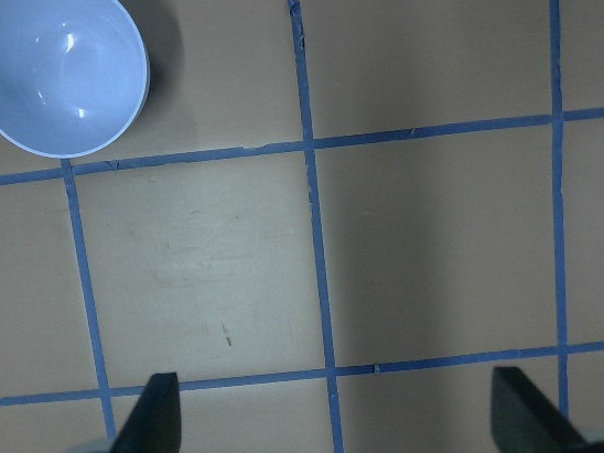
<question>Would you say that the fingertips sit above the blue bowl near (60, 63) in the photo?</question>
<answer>no</answer>
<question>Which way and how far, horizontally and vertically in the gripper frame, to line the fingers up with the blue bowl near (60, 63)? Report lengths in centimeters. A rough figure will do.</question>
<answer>23 centimetres left, 15 centimetres up</answer>
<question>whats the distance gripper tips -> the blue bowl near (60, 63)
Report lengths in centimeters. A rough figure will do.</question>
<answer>roughly 43 centimetres</answer>
